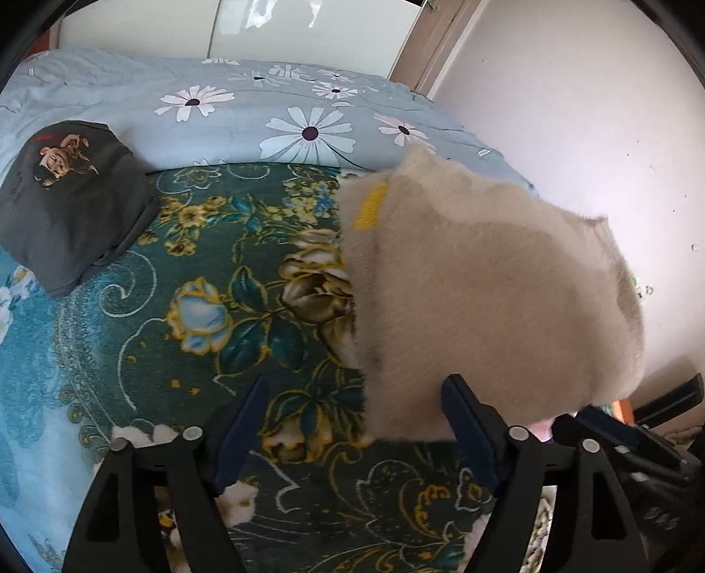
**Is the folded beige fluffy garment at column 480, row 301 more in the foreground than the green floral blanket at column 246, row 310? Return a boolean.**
true

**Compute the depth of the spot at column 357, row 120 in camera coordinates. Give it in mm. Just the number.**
485

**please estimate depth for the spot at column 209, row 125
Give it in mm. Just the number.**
365

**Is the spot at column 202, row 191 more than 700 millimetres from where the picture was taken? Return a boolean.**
false

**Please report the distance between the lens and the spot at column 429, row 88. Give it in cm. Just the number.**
220

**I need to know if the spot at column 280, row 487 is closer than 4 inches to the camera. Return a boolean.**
false

